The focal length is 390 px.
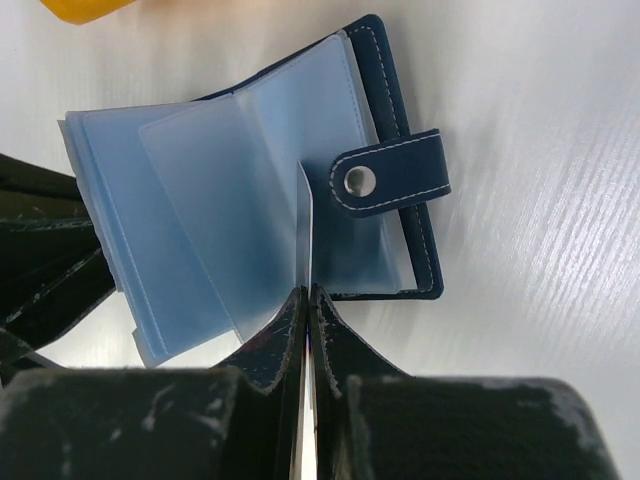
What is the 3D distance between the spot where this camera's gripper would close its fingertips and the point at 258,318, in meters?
0.03

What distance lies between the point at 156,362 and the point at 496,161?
5.73 inches

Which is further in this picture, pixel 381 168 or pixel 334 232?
pixel 334 232

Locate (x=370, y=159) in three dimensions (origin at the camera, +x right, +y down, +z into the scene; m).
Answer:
(0.016, -0.027, 0.127)

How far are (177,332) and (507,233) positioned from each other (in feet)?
0.43

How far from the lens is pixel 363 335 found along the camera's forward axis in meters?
0.18

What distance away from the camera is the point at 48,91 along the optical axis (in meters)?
0.22

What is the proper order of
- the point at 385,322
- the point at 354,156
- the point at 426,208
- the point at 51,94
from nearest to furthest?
the point at 354,156
the point at 426,208
the point at 385,322
the point at 51,94

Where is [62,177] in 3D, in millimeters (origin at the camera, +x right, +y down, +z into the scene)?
(-96, -24, 144)

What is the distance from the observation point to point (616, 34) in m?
0.12

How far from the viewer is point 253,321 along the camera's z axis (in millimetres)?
166

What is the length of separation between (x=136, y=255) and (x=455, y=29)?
0.461ft

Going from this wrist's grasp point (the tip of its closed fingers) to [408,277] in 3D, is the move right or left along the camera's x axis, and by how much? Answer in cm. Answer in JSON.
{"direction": "right", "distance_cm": 3.9}

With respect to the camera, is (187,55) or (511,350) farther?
(187,55)

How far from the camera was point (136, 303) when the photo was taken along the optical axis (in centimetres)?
14.1

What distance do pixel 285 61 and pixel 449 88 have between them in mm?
65

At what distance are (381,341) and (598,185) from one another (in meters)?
0.10

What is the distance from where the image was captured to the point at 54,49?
20.9 cm

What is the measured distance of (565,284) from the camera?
5.75 inches

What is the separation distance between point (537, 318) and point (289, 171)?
115 millimetres

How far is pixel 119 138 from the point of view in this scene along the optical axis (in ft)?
0.45

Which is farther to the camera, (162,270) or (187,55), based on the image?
(187,55)

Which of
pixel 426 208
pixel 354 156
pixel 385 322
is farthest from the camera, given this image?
pixel 385 322

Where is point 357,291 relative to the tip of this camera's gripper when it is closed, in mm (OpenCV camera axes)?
(19, -1, 9)

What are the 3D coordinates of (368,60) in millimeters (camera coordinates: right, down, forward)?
(17, -65, 139)

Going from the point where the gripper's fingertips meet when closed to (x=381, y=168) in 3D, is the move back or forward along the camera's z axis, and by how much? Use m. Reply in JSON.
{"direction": "back", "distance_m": 0.022}

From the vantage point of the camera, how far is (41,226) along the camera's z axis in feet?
0.42
